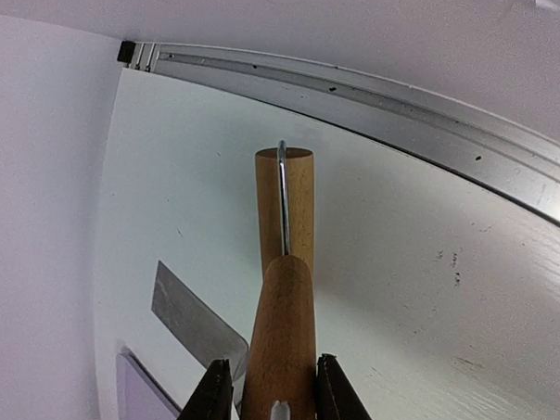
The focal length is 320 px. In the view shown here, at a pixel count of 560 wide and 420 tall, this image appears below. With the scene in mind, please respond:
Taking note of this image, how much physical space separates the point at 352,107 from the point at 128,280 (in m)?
0.338

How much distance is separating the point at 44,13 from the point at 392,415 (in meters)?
0.481

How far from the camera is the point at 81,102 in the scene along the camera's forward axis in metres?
0.353

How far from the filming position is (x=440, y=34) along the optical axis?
0.308 ft

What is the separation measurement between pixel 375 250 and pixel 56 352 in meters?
0.603

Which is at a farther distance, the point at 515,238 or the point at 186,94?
the point at 186,94

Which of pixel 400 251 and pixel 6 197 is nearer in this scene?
pixel 400 251

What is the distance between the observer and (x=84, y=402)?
0.556 meters

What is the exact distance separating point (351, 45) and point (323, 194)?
0.307ft

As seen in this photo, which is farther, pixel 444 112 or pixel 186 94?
pixel 186 94

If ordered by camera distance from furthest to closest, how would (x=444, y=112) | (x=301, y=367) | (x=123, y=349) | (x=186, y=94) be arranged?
(x=123, y=349), (x=186, y=94), (x=444, y=112), (x=301, y=367)

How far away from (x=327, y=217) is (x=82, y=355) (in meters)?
0.603

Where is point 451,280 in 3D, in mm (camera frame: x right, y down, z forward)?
(96, 39, 159)

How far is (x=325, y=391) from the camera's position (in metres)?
0.072

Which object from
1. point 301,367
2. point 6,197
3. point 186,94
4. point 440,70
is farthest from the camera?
point 6,197

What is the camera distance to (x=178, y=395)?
333mm

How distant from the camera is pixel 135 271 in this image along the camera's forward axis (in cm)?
35.8

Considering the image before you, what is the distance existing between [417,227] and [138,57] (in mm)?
370

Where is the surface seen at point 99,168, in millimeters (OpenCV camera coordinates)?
(-266, -62, 418)

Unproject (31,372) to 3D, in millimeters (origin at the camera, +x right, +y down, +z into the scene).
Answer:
(-469, 307, 419)

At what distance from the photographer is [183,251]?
29.5 centimetres

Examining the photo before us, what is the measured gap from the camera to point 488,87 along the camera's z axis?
0.118 meters

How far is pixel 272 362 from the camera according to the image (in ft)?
0.278
